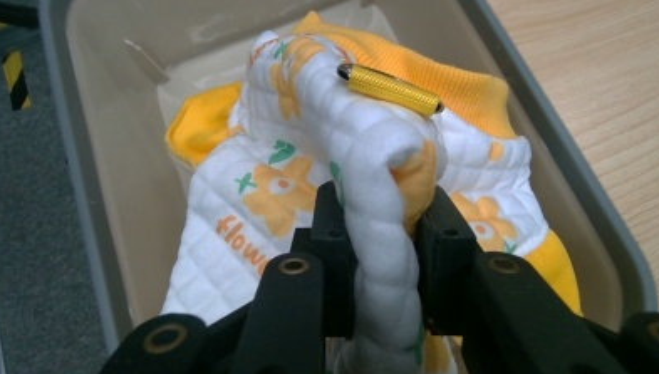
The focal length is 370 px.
| farther of the surface at (129,306) and the surface at (168,42) | The surface at (168,42) |
| yellow cylinder (x, y) | (389,88) |
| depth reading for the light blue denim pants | No light blue denim pants in view |
